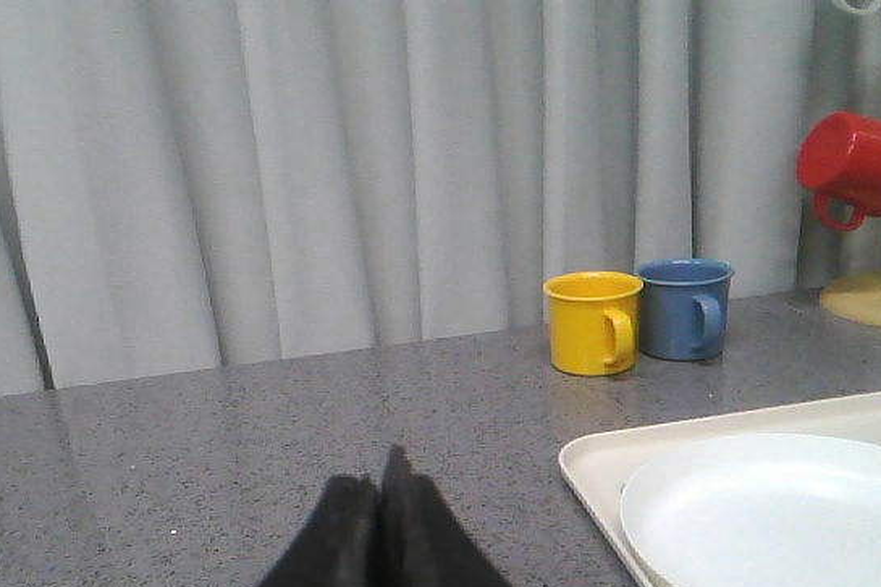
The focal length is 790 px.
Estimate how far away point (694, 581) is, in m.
0.391
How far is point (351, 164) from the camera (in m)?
0.721
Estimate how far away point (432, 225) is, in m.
0.736
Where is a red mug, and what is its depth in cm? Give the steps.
Location: (851, 152)
Edges: (847, 112), (847, 230)
Apparent size = 230 - 112 = 118 px
Real size ≈ 10.2 cm
Distance = focal length · real size / apparent size = 790 · 10.2 / 118 = 68.3 cm
